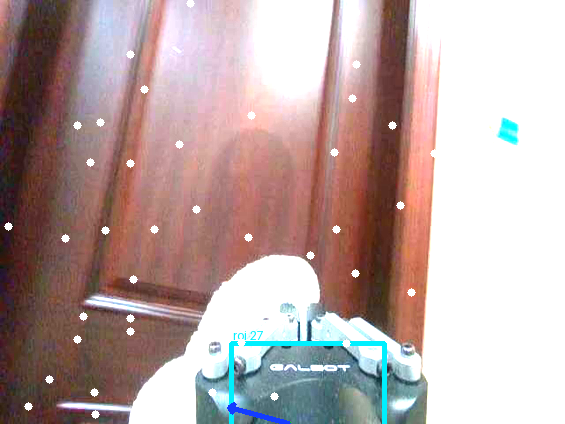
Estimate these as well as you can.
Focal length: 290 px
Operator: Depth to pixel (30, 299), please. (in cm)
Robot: 50.4
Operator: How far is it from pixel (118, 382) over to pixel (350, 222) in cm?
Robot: 53.6
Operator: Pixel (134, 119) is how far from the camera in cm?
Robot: 58.8
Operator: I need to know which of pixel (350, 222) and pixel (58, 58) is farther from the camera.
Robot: pixel (350, 222)
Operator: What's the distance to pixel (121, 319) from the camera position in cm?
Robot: 55.1
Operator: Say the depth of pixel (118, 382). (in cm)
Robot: 54.0
